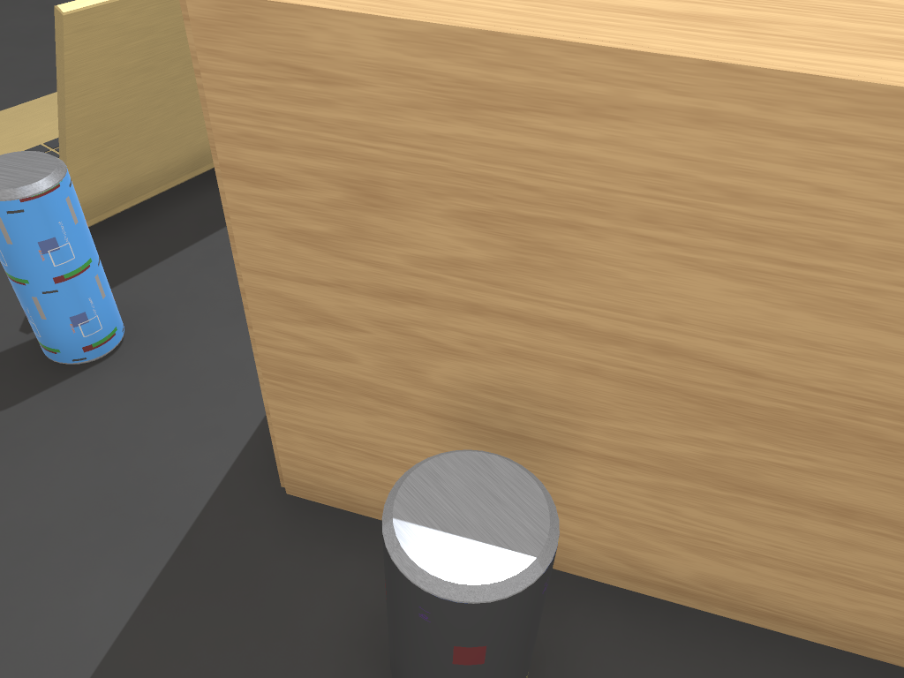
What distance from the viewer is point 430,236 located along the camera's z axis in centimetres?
27.0

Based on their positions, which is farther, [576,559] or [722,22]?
[576,559]

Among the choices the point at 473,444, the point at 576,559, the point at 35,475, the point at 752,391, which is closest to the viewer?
the point at 752,391

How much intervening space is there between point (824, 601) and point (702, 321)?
0.173 metres

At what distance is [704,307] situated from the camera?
0.256 metres

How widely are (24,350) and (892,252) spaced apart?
0.512 meters

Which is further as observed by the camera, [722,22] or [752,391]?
[752,391]

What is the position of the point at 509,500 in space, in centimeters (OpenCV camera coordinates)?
(2.2, 6.1, 27.2)

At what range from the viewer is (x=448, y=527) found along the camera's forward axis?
0.862 feet

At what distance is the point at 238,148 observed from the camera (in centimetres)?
27.0

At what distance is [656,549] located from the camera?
35.1 centimetres

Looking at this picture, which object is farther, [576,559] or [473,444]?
[576,559]

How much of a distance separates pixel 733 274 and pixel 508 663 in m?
0.172

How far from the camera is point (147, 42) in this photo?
49.4 cm

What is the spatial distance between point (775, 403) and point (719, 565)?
11.0 centimetres

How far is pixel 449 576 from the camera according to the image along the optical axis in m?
0.249

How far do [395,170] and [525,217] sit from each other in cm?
4.9

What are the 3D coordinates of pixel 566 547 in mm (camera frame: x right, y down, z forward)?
(59, 107, 372)

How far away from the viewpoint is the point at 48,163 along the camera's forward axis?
0.424m

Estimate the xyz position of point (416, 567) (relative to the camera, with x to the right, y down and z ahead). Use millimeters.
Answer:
(-12, 79, 251)

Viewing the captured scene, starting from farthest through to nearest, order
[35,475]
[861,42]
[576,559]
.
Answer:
[35,475] > [576,559] > [861,42]

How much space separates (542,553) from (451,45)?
0.565ft

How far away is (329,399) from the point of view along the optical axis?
0.351 m
